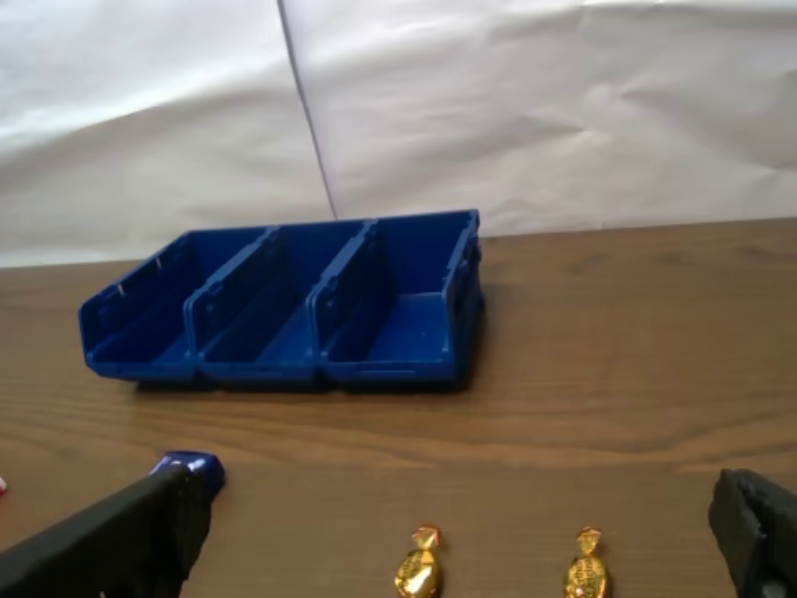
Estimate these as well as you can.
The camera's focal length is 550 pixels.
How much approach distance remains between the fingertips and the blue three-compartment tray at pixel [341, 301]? 28.8 cm.
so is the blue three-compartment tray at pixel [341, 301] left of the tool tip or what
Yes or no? Yes.
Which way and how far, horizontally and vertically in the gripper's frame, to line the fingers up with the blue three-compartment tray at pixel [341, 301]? Left: 9.9 cm, down: 11.9 cm.
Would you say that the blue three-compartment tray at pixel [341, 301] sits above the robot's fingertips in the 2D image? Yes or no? Yes.
